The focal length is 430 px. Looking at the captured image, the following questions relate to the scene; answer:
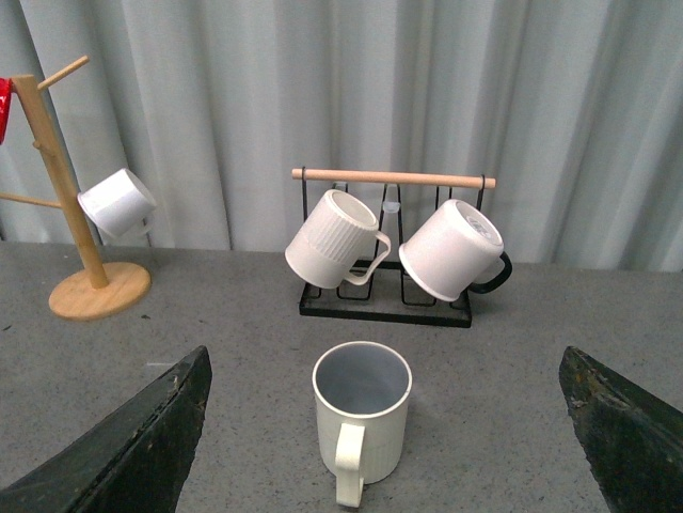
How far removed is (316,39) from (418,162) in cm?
23.1

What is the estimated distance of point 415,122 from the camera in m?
0.620

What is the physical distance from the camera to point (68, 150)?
618 mm

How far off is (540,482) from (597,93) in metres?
0.501

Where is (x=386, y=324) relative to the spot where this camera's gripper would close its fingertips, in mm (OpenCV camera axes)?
(50, 59, 451)

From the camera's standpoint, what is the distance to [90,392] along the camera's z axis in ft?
1.483

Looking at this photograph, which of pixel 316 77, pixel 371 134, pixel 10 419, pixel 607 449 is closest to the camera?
pixel 607 449

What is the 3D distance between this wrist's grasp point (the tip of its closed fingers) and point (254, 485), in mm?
326

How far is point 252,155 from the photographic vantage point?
25.03 inches

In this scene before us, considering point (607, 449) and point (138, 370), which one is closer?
point (607, 449)

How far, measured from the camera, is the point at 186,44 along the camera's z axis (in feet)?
1.793

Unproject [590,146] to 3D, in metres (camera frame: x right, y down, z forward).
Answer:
(0.370, -0.171, 0.628)

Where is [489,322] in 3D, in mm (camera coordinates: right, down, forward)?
(191, 79, 553)

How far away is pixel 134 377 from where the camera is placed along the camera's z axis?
47.1cm

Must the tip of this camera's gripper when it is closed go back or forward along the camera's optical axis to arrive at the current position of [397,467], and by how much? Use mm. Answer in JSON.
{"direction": "forward", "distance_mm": 281}

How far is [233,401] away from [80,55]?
49.3cm

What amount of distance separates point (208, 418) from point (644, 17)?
70.1 cm

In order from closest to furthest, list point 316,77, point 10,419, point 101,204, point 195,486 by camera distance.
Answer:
point 195,486
point 10,419
point 101,204
point 316,77

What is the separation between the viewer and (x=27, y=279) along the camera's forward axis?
25.15 inches

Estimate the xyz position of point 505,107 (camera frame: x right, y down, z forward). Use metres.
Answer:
(0.234, -0.221, 0.606)

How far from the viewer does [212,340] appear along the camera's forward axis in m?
0.524

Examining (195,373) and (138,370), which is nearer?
(195,373)

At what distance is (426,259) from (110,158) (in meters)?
0.493

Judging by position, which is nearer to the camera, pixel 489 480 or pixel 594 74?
pixel 489 480

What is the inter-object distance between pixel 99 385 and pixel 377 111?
0.483 metres

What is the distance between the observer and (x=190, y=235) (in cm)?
70.7

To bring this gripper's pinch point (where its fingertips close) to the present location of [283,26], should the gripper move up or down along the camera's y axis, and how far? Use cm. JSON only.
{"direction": "up", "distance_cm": 31.4}
